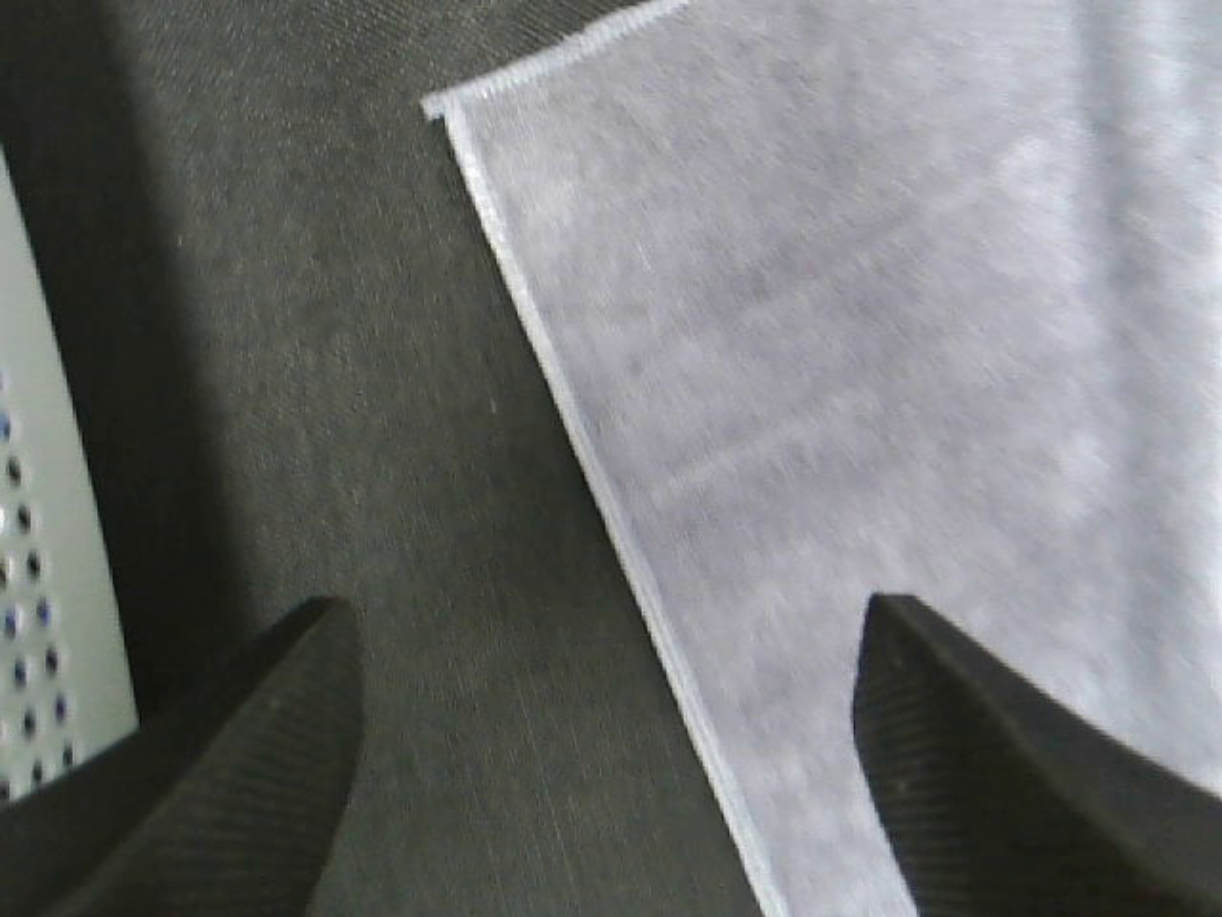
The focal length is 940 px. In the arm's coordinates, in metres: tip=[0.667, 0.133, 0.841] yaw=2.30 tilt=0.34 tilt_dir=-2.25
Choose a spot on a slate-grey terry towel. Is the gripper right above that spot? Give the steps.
Slate-grey terry towel: pixel (863, 272)
Spot straight below the gripper: (624, 532)
Error right in the image ≈ 0.058 m
Error up in the image ≈ 0.065 m
Image right, in the arm's axes = (cos(yaw), sin(yaw)) = (cos(2.30), sin(2.30)) = (-0.666, 0.746)
Image up, in the arm's axes = (-sin(yaw), cos(yaw)) = (-0.746, -0.666)
Move = error right × image right + error up × image up = 0.058 × (-0.666, 0.746) + 0.065 × (-0.746, -0.666) = (-0.087, 0.000) m
Goal = tip + move = (0.667, 0.133) + (-0.087, 0.000) = (0.580, 0.133) m
Distance to move = √((-0.087)² + 0.000²) = 0.087 m
Lined up (within 0.02 m)? 0.087 ≥ 0.02, so no
